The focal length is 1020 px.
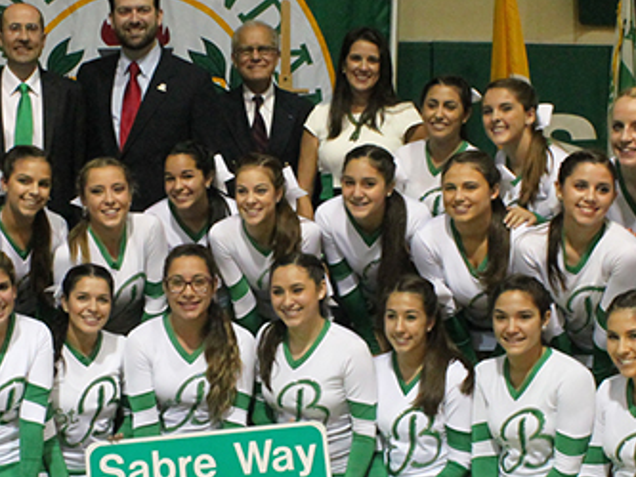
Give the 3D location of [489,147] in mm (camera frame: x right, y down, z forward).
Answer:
(1188, -627, 7310)

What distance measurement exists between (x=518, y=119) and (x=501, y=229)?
1.67 ft

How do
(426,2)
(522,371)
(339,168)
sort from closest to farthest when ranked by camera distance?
(522,371) → (339,168) → (426,2)

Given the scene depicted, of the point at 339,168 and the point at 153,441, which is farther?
the point at 339,168

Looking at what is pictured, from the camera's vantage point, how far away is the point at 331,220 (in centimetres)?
379

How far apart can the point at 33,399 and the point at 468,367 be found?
4.82ft

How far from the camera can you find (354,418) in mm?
3478

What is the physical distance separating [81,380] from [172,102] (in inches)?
53.0

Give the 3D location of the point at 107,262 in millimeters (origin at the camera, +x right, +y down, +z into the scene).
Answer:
(-759, 86, 3642)

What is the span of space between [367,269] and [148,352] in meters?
0.87

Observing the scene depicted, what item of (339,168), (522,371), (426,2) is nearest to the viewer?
(522,371)

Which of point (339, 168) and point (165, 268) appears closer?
point (165, 268)

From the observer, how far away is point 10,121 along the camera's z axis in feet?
13.3

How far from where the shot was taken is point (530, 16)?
24.3ft

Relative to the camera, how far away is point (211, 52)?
239 inches

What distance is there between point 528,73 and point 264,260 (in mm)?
3499

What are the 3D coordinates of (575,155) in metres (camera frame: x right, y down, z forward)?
(0.81, -0.26, 3.34)

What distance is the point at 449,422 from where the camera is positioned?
3395 millimetres

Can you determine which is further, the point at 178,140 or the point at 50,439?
the point at 178,140

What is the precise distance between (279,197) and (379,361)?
0.68 m

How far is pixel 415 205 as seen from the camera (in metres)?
3.77

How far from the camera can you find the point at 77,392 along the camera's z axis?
3439mm

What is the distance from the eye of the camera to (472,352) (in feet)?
12.2
